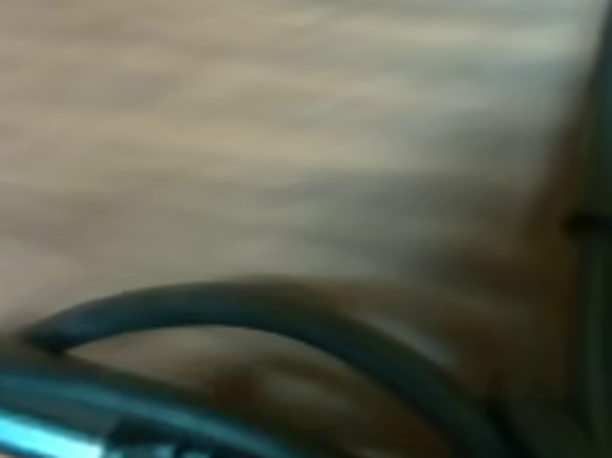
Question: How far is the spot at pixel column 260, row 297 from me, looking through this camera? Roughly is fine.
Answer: roughly 10 cm

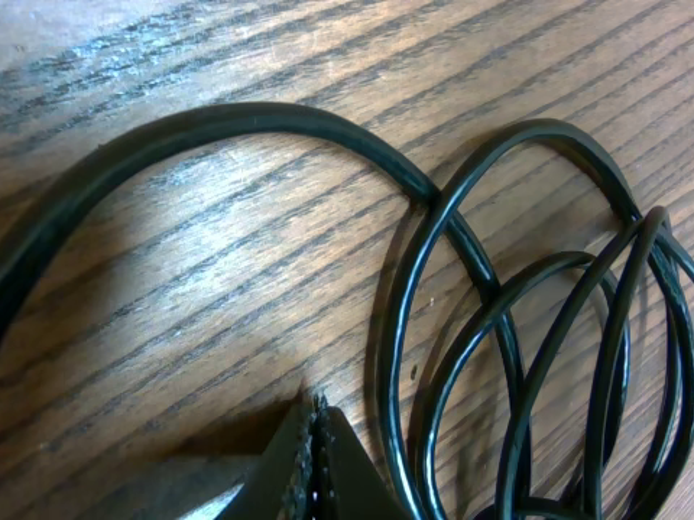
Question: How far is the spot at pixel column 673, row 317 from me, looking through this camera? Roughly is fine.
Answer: roughly 17 cm

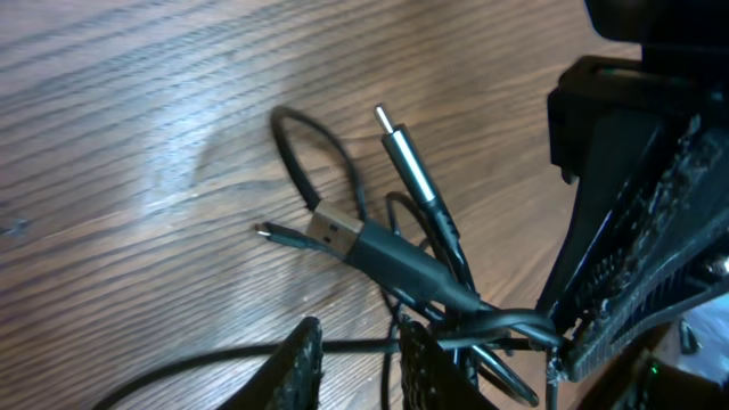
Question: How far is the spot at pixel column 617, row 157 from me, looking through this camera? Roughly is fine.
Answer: roughly 12 cm

